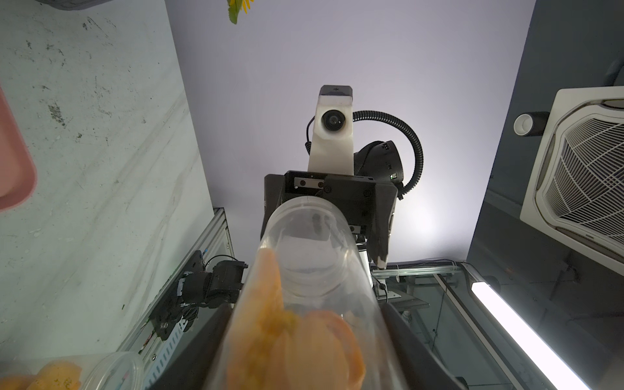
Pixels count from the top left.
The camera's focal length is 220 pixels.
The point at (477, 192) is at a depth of 77.2cm.
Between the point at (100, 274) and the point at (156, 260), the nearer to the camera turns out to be the point at (100, 274).
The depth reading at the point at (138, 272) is 39.5cm.
